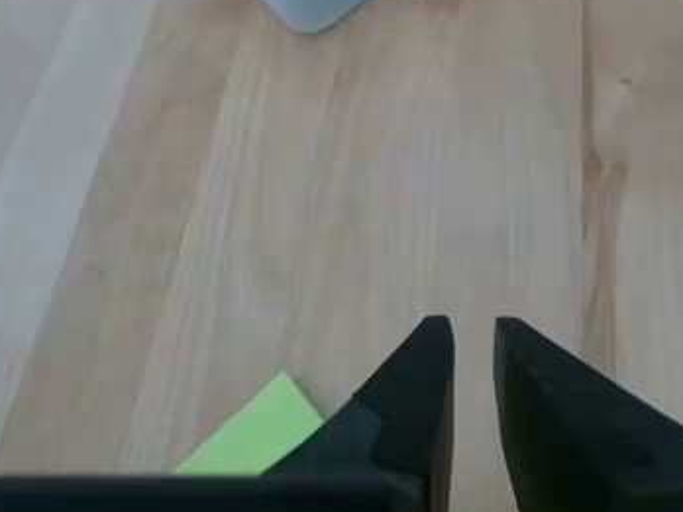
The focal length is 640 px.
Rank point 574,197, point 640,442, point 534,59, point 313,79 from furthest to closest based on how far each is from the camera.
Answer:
point 313,79, point 534,59, point 574,197, point 640,442

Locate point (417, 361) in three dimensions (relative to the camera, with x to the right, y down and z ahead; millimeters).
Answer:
(11, 14, 87)

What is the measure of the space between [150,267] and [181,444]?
0.065 m

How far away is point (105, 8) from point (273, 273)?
0.565 feet

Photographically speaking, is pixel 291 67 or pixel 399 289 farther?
pixel 291 67

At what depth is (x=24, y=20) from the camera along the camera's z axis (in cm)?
31.9

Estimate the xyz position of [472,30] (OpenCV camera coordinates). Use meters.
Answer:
(0.050, -0.086, 0.236)

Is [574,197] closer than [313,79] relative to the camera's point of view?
Yes

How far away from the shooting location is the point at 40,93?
29.3 cm

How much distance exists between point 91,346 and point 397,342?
107mm

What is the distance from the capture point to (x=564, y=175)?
0.200 metres

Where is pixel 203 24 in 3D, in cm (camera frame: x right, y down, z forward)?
(-5.9, -10.1, 28.1)

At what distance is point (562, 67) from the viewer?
217 mm

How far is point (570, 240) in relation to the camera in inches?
7.50

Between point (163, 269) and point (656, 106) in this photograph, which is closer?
point (656, 106)

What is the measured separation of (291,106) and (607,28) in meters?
0.121

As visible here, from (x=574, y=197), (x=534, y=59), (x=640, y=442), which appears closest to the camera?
(x=640, y=442)

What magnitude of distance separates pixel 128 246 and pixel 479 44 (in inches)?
5.90

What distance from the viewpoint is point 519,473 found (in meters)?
0.088

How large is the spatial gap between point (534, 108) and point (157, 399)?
0.519 feet

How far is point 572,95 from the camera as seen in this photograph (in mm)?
211

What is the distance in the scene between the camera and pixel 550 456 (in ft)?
0.243

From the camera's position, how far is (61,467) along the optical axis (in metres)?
0.213
